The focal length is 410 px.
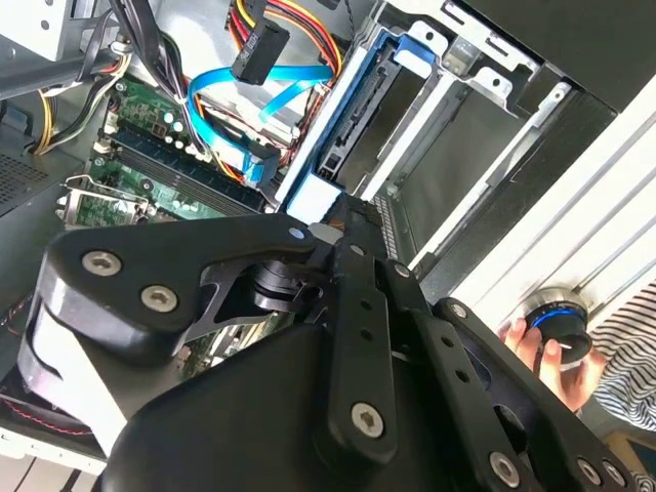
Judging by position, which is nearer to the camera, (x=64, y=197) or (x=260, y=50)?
(x=260, y=50)

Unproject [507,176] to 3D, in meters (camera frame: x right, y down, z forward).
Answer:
(0.082, -0.031, 0.184)

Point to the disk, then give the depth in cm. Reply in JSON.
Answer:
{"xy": [338, 144], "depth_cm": 19.8}

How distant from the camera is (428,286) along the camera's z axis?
21.4 cm

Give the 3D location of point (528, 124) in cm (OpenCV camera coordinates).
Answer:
(8.8, -5.2, 17.6)

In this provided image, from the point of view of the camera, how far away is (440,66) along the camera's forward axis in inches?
6.90

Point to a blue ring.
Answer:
(551, 314)

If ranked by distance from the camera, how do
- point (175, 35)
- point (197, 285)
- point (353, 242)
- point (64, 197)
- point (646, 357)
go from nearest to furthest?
point (197, 285) < point (353, 242) < point (175, 35) < point (64, 197) < point (646, 357)

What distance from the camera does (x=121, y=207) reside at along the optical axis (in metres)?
0.37

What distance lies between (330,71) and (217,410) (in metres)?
0.22

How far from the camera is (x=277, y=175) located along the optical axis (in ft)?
0.96

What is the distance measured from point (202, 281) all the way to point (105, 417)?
0.03 metres

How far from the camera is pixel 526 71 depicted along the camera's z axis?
16.8 centimetres

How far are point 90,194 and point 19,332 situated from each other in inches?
5.63

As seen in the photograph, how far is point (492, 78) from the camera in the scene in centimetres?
17.4

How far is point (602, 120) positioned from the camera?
0.17 m

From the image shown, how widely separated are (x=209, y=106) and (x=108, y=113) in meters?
0.08

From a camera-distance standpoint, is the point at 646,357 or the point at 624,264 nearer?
the point at 624,264

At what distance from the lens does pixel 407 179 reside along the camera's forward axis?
0.36m

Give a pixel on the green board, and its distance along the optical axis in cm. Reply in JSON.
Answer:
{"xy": [155, 174], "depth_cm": 34.7}
